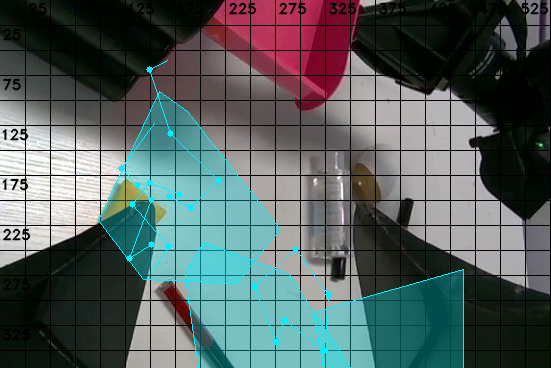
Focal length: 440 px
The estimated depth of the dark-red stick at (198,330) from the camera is 367 mm.
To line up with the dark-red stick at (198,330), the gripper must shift left.
